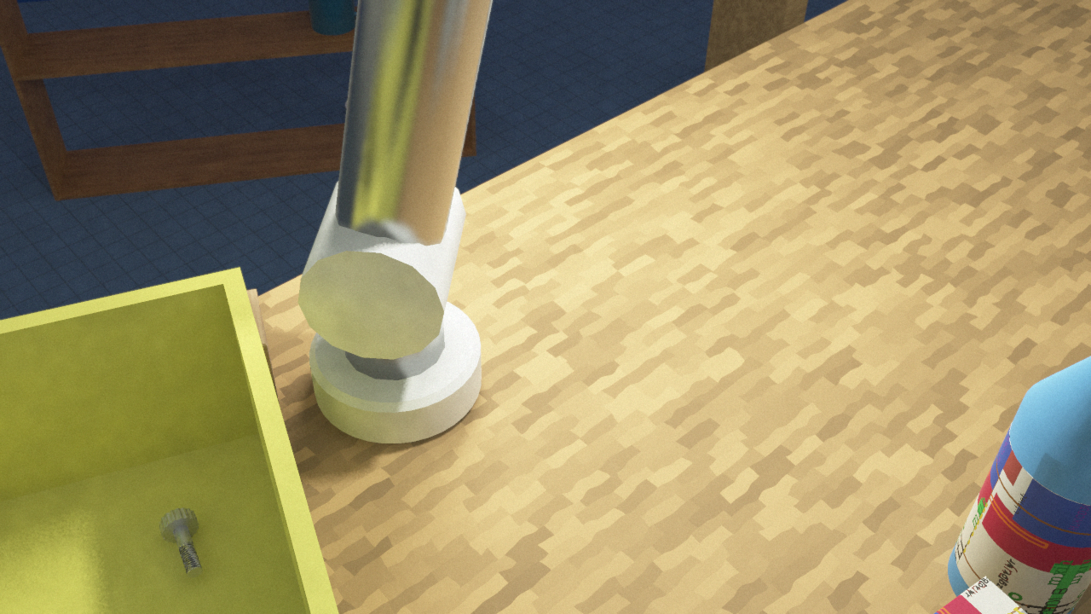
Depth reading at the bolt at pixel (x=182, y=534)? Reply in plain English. The range from the camera to the bolt at pixel (x=182, y=534) is 0.57 metres.
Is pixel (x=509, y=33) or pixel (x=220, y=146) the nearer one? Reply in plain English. Weighing pixel (x=509, y=33) against pixel (x=220, y=146) for camera distance, the nearer is pixel (x=220, y=146).
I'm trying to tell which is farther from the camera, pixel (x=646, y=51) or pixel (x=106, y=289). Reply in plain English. Of the pair pixel (x=646, y=51) and pixel (x=106, y=289), the one farther out is pixel (x=646, y=51).
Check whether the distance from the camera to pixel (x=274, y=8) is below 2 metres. No.
